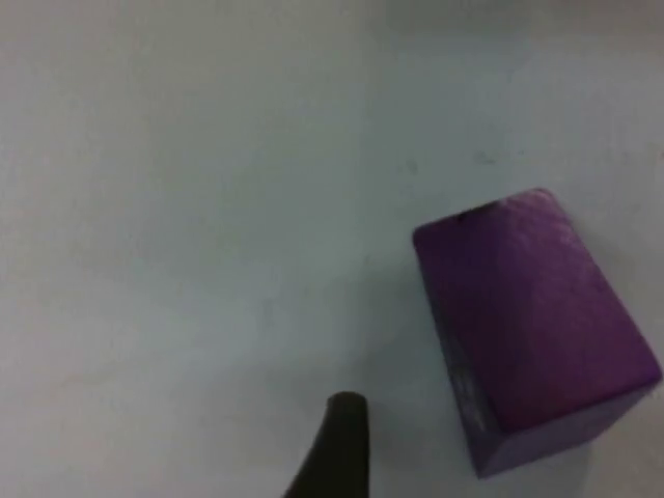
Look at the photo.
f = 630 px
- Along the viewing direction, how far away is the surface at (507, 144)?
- 4.9 inches
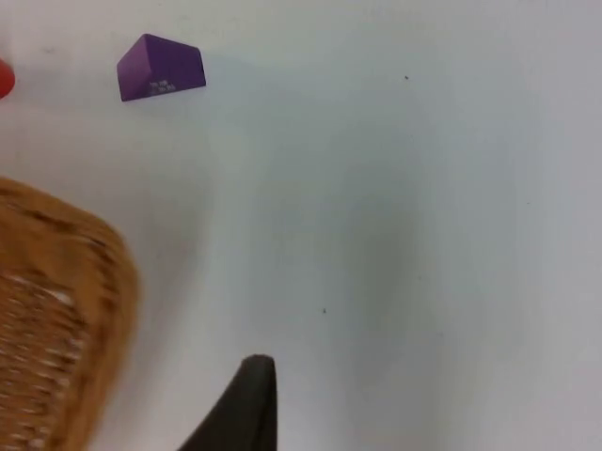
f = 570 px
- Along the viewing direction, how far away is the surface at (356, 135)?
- 15.1 inches
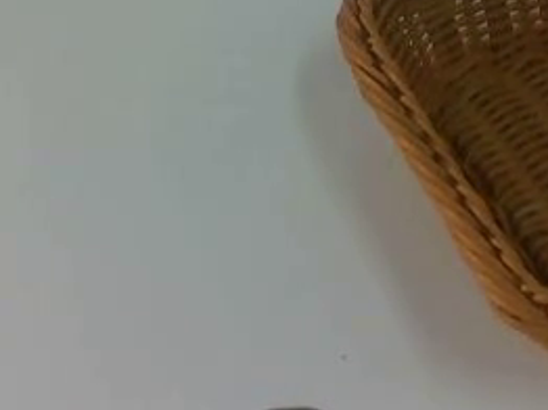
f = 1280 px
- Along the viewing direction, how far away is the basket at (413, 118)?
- 18.2 inches
